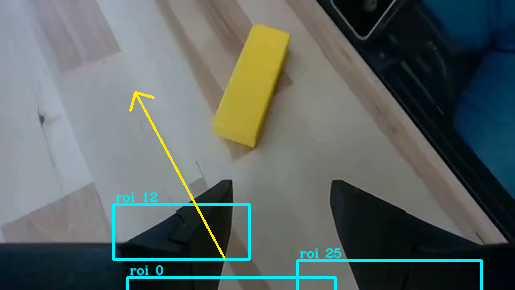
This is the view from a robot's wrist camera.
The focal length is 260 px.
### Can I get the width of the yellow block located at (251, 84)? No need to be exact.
27 millimetres

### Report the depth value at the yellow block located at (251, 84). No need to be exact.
150 millimetres

